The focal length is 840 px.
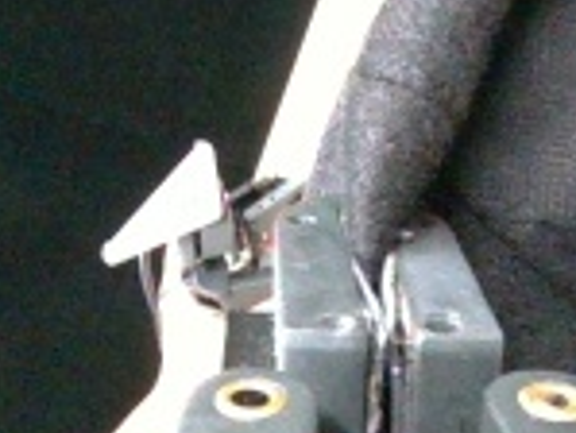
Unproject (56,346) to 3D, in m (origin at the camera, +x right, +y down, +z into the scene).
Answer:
(-0.380, 0.213, 1.377)

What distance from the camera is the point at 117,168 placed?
1.309 metres

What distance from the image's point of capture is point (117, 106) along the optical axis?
127.2 cm

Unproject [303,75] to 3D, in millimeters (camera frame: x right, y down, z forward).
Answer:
(13, -122, 727)

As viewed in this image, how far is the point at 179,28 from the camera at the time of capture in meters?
1.270

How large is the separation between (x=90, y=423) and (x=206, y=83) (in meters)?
0.628

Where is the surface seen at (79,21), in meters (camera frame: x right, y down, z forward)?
(-0.299, -0.280, 1.201)

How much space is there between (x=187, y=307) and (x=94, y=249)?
854 mm

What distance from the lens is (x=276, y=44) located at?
1.352m

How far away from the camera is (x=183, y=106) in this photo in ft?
4.333

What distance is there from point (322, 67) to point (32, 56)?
632mm

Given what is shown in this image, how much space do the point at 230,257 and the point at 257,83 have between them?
88.2cm

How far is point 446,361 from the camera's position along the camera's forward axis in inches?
3.25

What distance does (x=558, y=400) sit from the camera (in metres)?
0.077

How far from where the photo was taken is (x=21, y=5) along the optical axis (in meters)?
1.157

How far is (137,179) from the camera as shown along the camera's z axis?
1.332 meters
